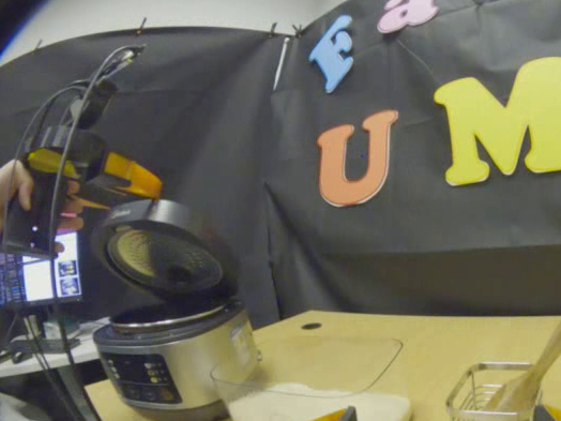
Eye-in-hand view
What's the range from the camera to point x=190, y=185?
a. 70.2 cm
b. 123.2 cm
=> b
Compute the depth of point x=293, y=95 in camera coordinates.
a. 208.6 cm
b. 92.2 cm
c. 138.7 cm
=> c
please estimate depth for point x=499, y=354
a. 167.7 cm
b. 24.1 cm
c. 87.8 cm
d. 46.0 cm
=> d
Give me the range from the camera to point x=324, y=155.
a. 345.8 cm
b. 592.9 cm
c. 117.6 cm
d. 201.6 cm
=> c
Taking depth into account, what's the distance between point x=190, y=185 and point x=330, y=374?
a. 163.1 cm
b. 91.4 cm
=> b
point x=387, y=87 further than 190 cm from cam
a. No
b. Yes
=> a
